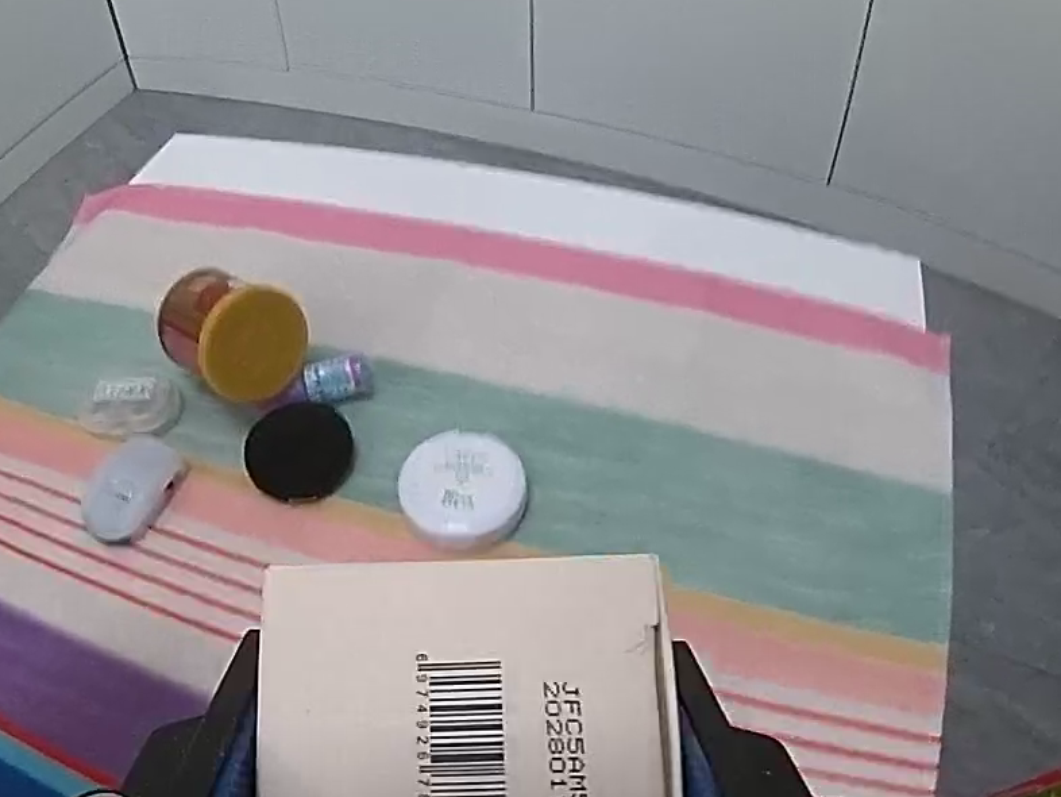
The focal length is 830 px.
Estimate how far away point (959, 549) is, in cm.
83.5
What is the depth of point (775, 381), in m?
0.406
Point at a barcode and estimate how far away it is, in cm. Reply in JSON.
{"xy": [456, 697], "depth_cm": 9.2}
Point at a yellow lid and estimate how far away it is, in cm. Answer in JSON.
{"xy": [254, 337], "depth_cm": 37.9}
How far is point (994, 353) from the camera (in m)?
0.999
